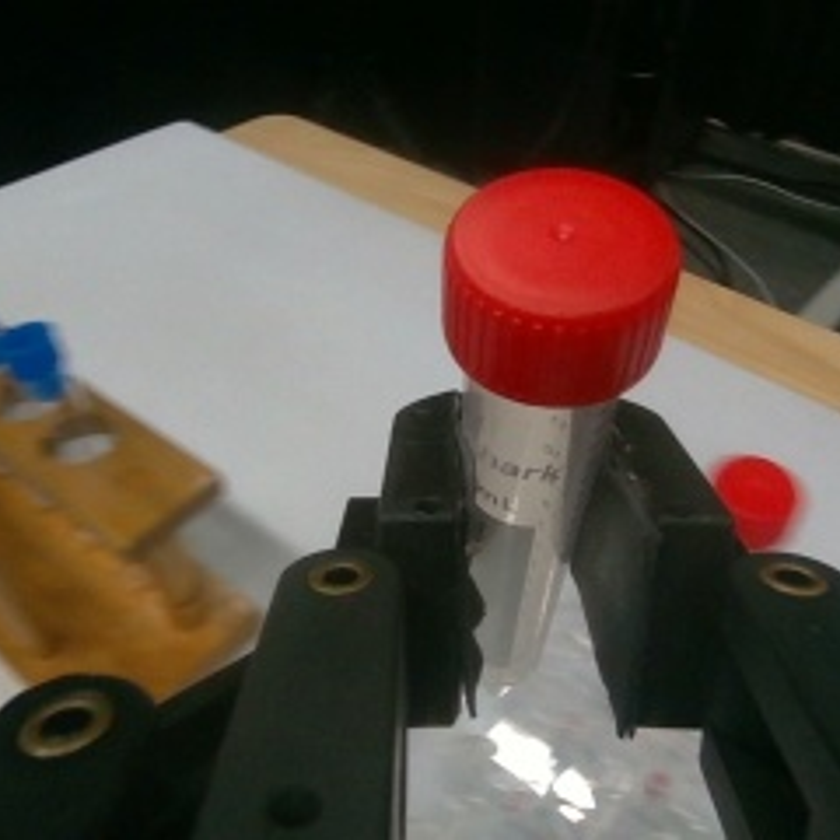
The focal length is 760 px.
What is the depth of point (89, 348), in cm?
40.1
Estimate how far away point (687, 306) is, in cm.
47.5
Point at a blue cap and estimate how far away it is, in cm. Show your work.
Pixel: (29, 351)
Edges: (21, 324), (40, 402)
Apparent span = sqrt((40 - 21)^2 + (402 - 324)^2) = 80 px
Physical span: about 2.3 cm
Distance from the camera = focal length * physical span / apparent span = 760 * 2.3 / 80 = 21.8 cm
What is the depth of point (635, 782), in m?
0.231
